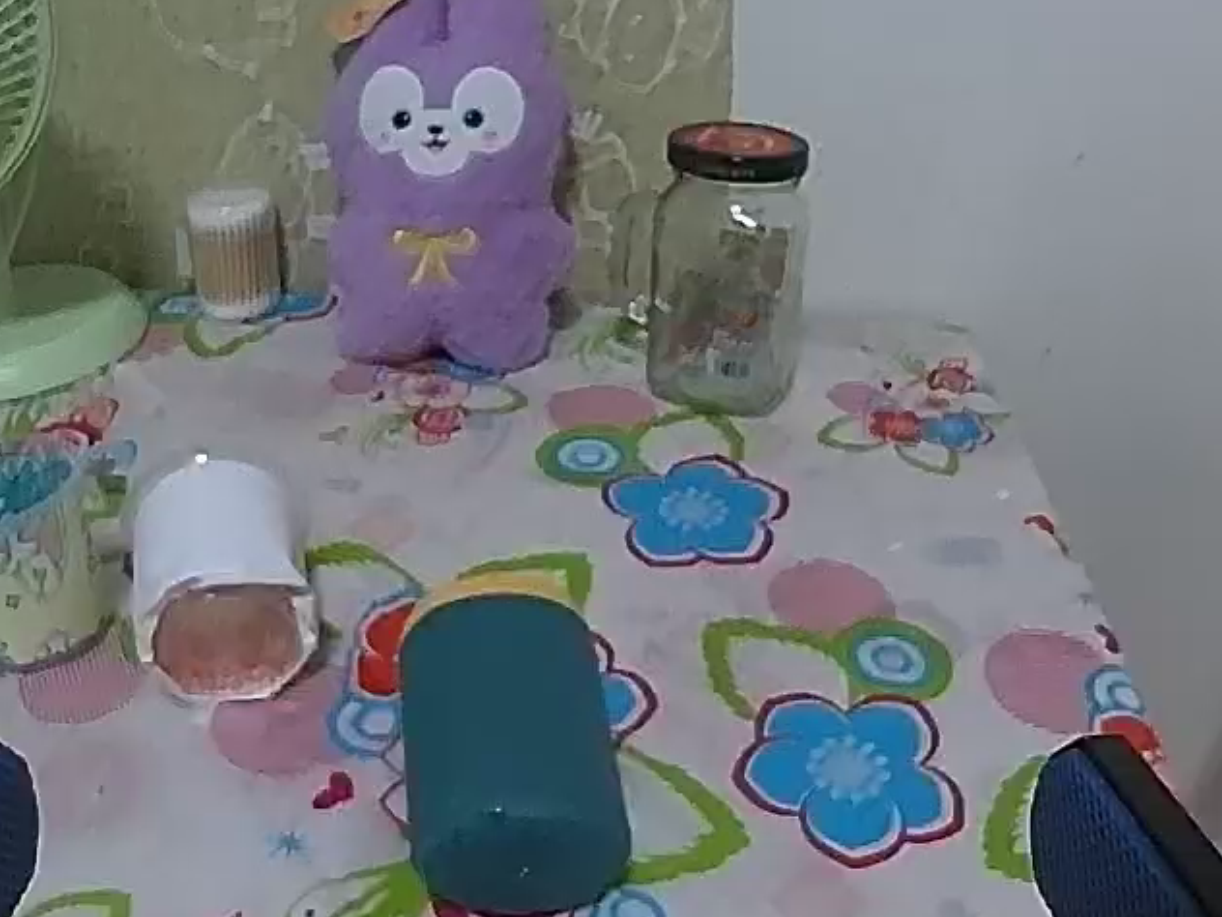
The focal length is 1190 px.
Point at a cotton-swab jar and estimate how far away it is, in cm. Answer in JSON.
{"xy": [236, 240], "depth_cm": 72.2}
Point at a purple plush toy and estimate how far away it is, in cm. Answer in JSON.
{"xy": [451, 248], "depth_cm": 64.8}
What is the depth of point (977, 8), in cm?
66.6
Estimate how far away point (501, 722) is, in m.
0.35
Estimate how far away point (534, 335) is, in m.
0.68
